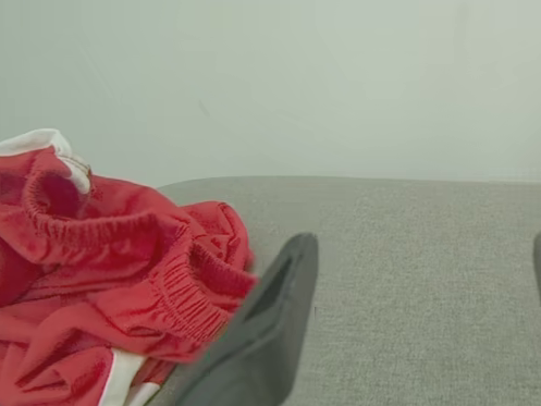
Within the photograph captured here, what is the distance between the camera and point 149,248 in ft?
0.997

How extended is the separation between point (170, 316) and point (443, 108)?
17.59 inches

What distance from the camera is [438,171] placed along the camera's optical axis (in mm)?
631

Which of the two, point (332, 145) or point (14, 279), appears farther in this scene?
point (332, 145)

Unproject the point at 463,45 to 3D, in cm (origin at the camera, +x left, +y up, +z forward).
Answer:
(-21.3, 18.0, 56.9)

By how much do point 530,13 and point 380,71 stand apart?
0.587 feet

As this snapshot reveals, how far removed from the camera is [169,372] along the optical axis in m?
0.291

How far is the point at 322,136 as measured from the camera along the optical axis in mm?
661

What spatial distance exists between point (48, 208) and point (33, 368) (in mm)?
78

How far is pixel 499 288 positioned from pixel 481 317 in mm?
31

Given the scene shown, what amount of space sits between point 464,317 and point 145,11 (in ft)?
1.780

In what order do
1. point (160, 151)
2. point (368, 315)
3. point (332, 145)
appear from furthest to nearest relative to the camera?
point (160, 151), point (332, 145), point (368, 315)

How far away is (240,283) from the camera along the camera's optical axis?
316 millimetres

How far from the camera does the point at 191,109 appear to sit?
2.306ft

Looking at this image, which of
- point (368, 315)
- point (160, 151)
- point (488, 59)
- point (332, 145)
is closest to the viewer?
point (368, 315)

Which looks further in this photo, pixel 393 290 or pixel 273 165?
pixel 273 165

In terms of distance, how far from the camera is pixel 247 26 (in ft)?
2.104

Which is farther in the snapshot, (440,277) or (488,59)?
(488,59)

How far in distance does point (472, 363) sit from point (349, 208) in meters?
0.203

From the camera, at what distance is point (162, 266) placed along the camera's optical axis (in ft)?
0.937

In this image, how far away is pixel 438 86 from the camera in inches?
23.37

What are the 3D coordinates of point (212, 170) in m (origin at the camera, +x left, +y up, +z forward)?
(0.068, 0.042, 0.725)

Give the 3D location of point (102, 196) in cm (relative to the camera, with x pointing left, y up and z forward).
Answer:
(10.1, 0.3, 37.1)
